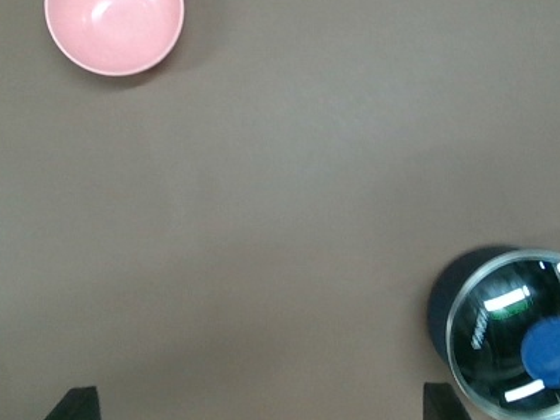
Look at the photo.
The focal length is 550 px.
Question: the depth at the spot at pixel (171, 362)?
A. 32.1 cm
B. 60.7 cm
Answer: B. 60.7 cm

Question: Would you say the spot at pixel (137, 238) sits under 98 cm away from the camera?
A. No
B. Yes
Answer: B. Yes

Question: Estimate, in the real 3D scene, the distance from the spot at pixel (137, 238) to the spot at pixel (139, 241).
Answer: 0.3 cm.

